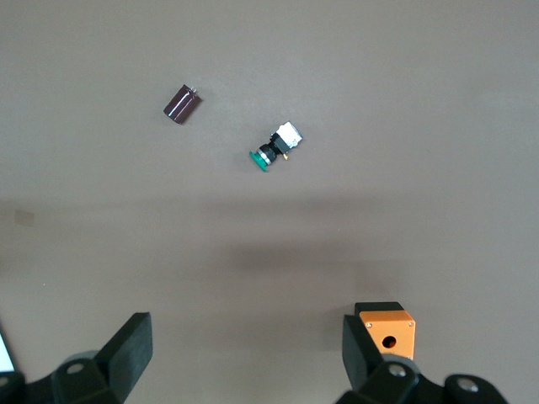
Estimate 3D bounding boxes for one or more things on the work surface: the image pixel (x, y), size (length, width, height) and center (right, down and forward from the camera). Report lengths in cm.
1. dark brown cylindrical capacitor: [186, 99]; [5.3, 3.0, 2.4]; [-12.7, -14.5, 48.6] cm

